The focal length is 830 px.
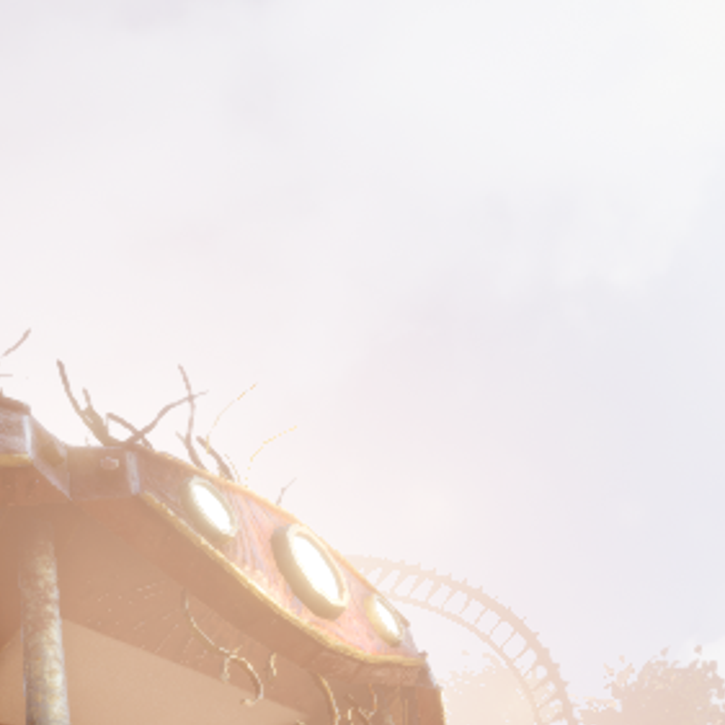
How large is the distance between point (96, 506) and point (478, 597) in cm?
3565

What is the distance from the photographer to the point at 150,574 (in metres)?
2.89

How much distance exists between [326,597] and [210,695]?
0.74 metres

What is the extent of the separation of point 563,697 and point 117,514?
110 feet

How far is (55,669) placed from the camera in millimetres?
2144

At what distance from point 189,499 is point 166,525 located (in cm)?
15

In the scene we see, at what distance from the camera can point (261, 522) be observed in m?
3.14

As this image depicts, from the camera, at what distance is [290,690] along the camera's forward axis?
350cm

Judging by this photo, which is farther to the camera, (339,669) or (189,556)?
(339,669)

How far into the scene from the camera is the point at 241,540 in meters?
2.88

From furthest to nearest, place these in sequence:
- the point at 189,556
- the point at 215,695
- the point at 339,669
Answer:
1. the point at 215,695
2. the point at 339,669
3. the point at 189,556

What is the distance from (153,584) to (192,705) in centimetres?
72

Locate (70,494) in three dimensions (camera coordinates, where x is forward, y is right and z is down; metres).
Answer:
(2.47, -0.82, 0.40)

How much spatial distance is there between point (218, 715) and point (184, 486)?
126 centimetres

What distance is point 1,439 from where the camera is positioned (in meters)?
2.35

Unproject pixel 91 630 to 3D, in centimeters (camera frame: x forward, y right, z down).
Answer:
(284, -91, 93)

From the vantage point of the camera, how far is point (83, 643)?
286 cm

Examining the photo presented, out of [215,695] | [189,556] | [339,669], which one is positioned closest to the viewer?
[189,556]

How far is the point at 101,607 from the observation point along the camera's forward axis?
2827mm

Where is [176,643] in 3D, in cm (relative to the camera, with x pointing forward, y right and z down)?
(306, -68, 107)

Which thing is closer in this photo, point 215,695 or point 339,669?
point 339,669

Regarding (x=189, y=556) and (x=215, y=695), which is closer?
(x=189, y=556)

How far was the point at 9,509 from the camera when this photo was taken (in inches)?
97.9
